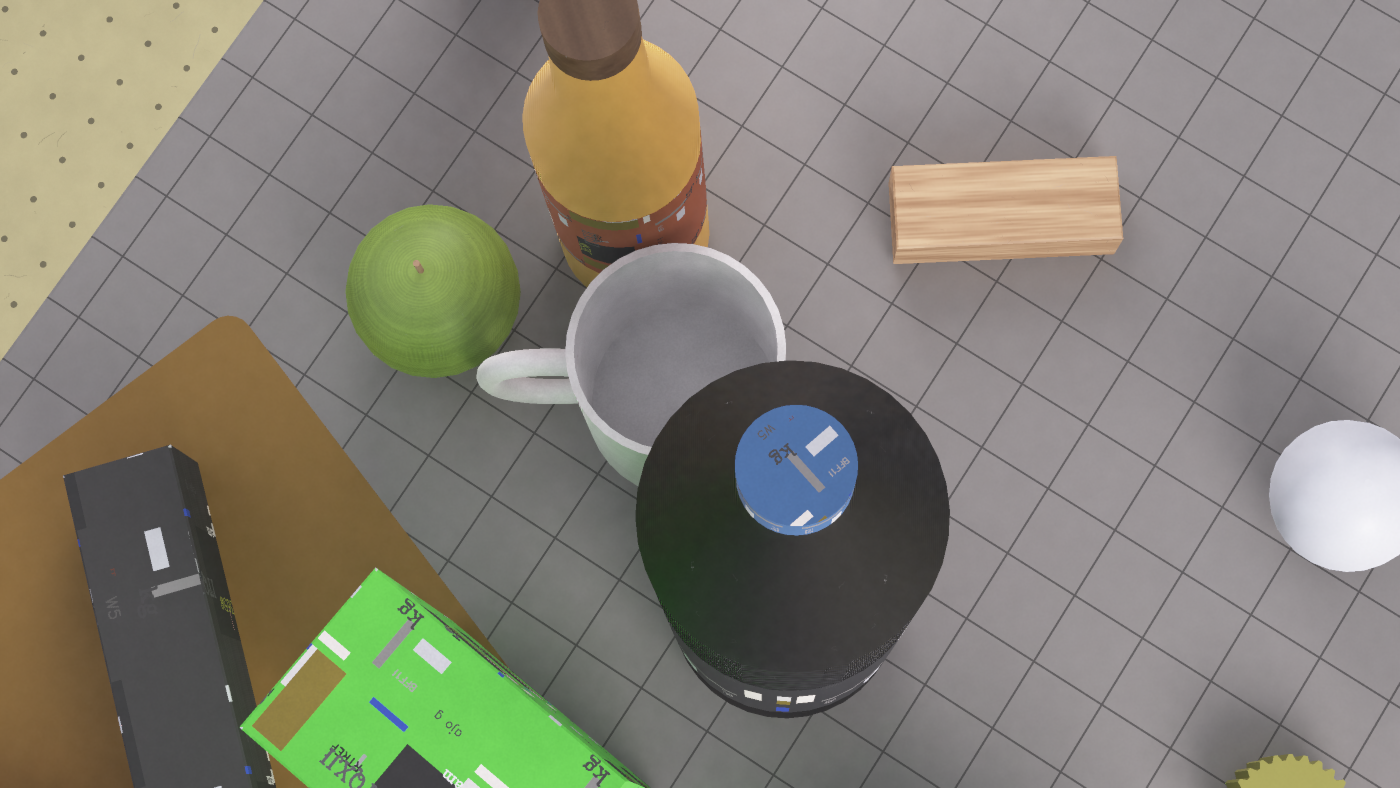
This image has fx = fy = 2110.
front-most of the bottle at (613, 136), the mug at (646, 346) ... The bottle
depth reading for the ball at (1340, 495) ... 76.5 centimeters
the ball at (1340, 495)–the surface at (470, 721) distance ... 33.1 centimeters
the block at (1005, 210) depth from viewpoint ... 82.3 centimeters
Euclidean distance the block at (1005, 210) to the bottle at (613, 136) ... 20.6 centimeters
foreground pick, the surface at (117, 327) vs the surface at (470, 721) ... The surface at (470, 721)
